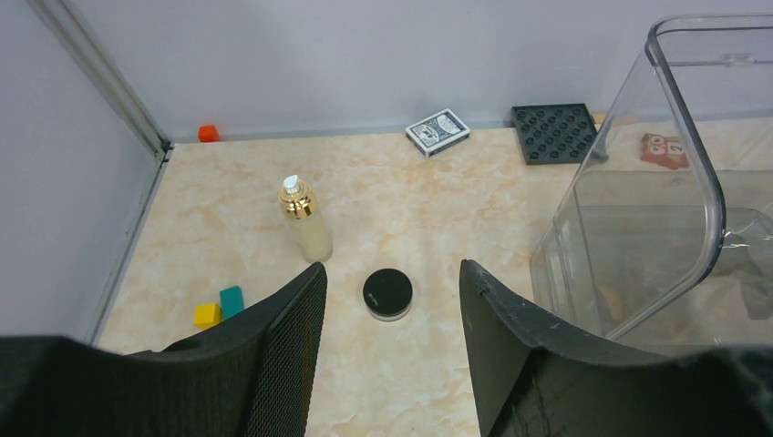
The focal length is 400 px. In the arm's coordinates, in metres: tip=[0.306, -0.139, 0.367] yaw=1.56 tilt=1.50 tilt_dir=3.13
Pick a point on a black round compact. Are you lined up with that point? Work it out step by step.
Black round compact: pixel (387, 290)
Spot straight below the gripper: (399, 424)
Error right in the picture ≈ -0.014 m
Error up in the picture ≈ 0.146 m
Picture right, in the arm's axes = (cos(yaw), sin(yaw)) = (cos(1.56), sin(1.56)) = (0.011, 1.000)
Picture up, in the arm's axes = (-sin(yaw), cos(yaw)) = (-1.000, 0.011)
Move = error right × picture right + error up × picture up = -0.014 × (0.011, 1.000) + 0.146 × (-1.000, 0.011) = (-0.146, -0.012) m
Goal = tip + move = (0.306, -0.139) + (-0.146, -0.012) = (0.160, -0.151) m
Distance to move = √((-0.146)² + (-0.012)²) = 0.146 m
Lined up (within 0.02 m)? 0.146 ≥ 0.02, so no
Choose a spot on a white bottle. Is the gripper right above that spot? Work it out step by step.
White bottle: pixel (299, 202)
Spot straight below the gripper: (399, 424)
Error right in the picture ≈ -0.110 m
Error up in the picture ≈ 0.203 m
Picture right, in the arm's axes = (cos(yaw), sin(yaw)) = (cos(1.56), sin(1.56)) = (0.011, 1.000)
Picture up, in the arm's axes = (-sin(yaw), cos(yaw)) = (-1.000, 0.011)
Move = error right × picture right + error up × picture up = -0.110 × (0.011, 1.000) + 0.203 × (-1.000, 0.011) = (-0.204, -0.108) m
Goal = tip + move = (0.306, -0.139) + (-0.204, -0.108) = (0.102, -0.247) m
Distance to move = √((-0.204)² + (-0.108)²) = 0.231 m
Lined up (within 0.02 m)? 0.231 ≥ 0.02, so no
